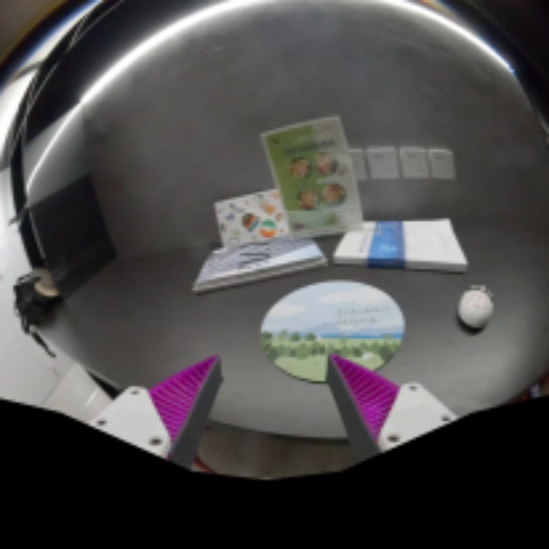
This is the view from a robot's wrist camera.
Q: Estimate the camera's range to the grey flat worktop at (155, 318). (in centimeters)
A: 45.2 cm.
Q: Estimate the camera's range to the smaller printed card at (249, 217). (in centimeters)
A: 69.7 cm.
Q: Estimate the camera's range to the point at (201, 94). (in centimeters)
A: 56.4 cm.
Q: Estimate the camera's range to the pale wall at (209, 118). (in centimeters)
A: 60.5 cm.
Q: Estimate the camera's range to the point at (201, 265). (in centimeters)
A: 67.3 cm.
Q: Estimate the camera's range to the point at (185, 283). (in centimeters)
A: 57.7 cm.
